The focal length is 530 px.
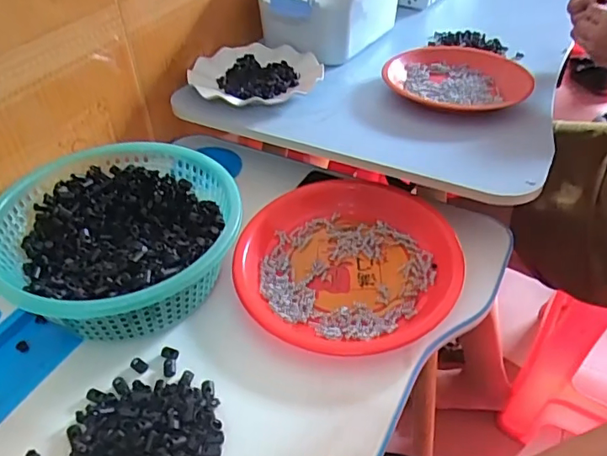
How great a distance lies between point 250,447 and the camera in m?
0.43

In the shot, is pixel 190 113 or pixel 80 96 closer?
pixel 80 96

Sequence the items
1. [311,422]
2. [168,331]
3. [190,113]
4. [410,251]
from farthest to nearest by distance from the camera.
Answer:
[190,113], [410,251], [168,331], [311,422]

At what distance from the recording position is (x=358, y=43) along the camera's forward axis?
3.198ft

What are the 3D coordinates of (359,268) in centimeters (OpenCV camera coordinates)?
(6.0, 4.3, 56.1)

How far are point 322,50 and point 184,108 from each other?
29.4 cm

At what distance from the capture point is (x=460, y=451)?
1.09 metres

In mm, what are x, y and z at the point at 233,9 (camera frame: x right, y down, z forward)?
(-124, -387, 938)

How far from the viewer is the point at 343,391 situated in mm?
460

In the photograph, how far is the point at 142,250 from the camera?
1.676ft

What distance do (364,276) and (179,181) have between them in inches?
9.57

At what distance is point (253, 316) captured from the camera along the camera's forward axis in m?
0.51

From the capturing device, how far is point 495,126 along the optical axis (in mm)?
667

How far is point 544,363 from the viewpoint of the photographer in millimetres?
998

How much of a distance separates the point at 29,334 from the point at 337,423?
32.9cm

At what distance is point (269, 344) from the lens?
48.7cm

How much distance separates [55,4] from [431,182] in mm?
463

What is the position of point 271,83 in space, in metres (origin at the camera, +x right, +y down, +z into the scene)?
(-0.046, -0.208, 0.761)

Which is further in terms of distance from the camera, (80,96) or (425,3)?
(425,3)

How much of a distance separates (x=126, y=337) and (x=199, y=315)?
0.07 m

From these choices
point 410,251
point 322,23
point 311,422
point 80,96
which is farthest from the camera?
point 322,23

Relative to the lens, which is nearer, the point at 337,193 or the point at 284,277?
the point at 284,277

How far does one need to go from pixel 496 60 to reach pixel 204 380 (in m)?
0.64
